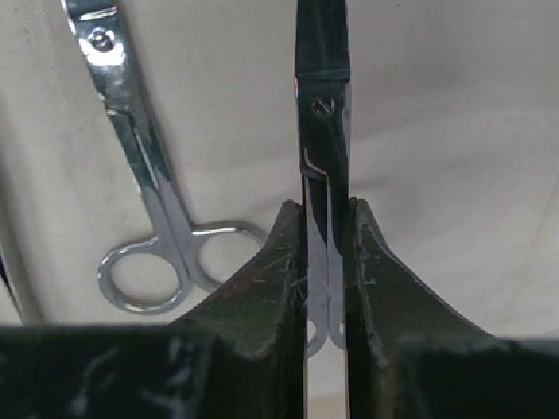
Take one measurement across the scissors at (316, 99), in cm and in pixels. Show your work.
Actual size ~ 1.0 cm
Edge pixels: (297, 99), (349, 99)
Apparent size = 349 - 297 = 52 px
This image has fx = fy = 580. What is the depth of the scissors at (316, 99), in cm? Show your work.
Distance from the camera = focal length * actual size / apparent size = 580 * 1.0 / 52 = 11.2 cm
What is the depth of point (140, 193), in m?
0.16
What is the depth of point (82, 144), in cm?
15.0
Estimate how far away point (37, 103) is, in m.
0.14
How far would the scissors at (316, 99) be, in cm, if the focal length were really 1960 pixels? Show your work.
Distance from the camera = focal length * actual size / apparent size = 1960 * 1.0 / 52 = 37.7 cm
